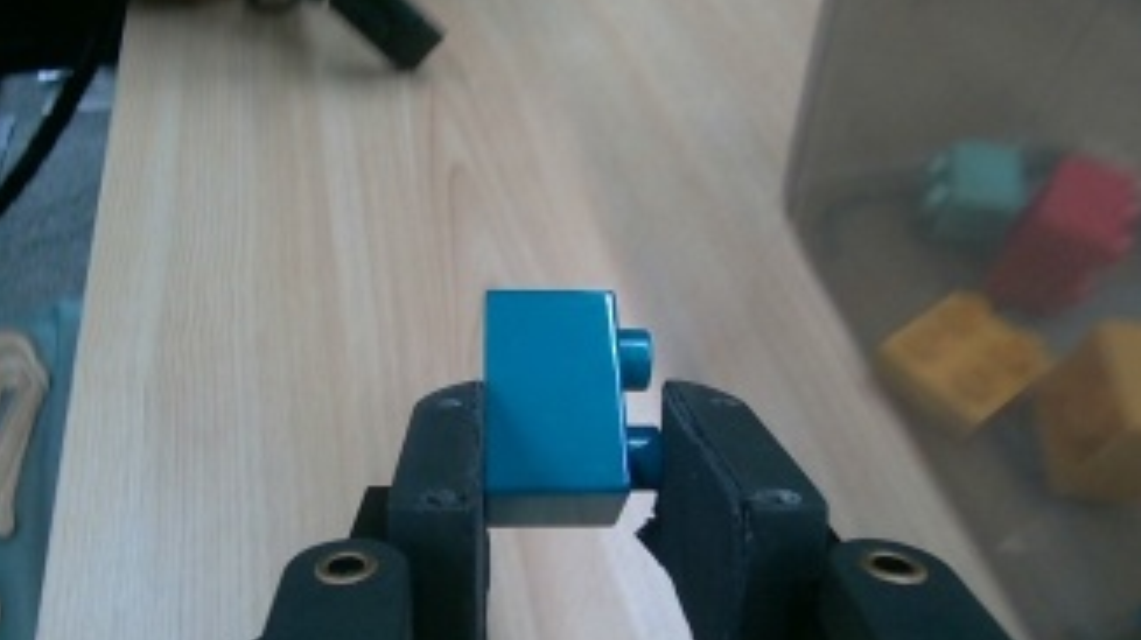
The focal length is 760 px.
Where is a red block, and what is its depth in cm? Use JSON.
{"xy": [1069, 243], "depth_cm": 13.8}
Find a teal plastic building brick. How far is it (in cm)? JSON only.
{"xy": [568, 459], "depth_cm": 9.8}
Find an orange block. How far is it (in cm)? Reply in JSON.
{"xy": [1135, 417], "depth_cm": 13.4}
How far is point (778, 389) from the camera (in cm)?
21.4
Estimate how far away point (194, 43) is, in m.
0.322
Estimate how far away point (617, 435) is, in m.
0.100
